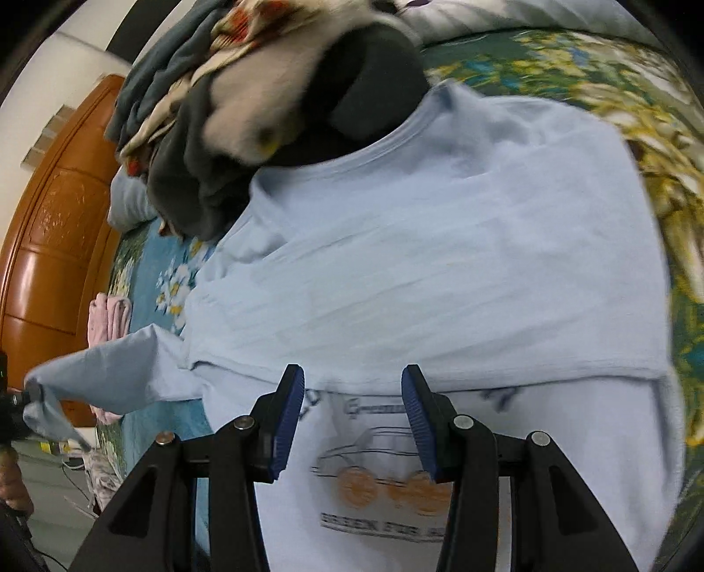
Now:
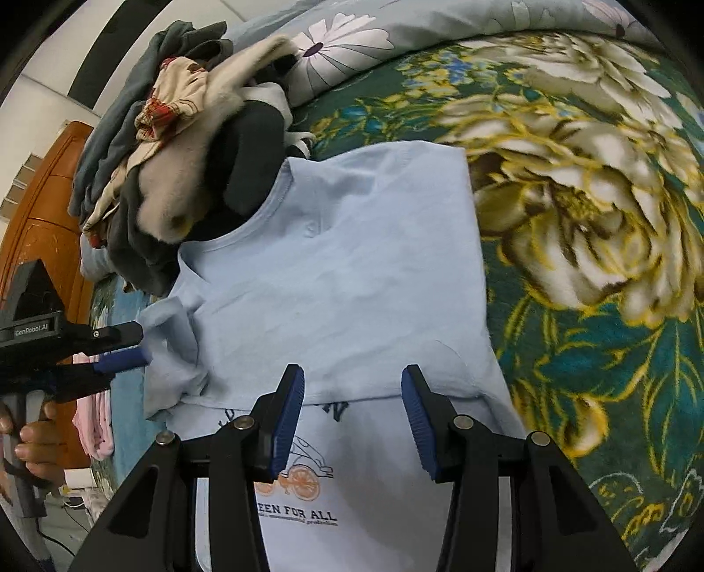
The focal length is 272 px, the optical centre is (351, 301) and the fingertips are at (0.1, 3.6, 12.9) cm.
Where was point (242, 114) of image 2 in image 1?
[370, 29]
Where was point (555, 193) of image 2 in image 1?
[686, 195]
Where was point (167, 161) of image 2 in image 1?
[262, 62]
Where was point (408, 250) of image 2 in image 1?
[596, 210]
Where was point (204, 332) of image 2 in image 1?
[284, 283]
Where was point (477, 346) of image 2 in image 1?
[661, 324]
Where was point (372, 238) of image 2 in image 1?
[549, 190]
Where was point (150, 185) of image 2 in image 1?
[231, 89]
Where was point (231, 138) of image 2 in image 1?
[352, 52]
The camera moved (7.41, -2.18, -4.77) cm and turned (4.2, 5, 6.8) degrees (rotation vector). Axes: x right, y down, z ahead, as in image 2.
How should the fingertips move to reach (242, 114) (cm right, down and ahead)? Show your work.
Match in image 1: (370, 29)
Lens distortion: too large to triangulate
Depth by eye ~ 17.7 cm
Right of the camera ~ -9.3 cm
Down from the camera ~ -16.0 cm
From the fingertips = (right, down, depth) - fingertips = (-9.3, -16.0, 17.7) - (0.1, 3.6, 12.9) = (-9.4, -19.6, 4.8) cm
Between the fingers? no
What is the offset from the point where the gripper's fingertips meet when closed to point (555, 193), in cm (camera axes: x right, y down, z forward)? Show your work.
Match in image 1: (686, 195)
Lens distortion: too large to triangulate
Depth by eye ~ 12.2 cm
Right of the camera ~ 12.5 cm
Down from the camera ~ -6.7 cm
From the fingertips = (right, down, depth) - fingertips = (12.5, -6.7, 12.2) - (0.1, 3.6, 12.9) = (12.4, -10.3, -0.7) cm
Between the fingers? no
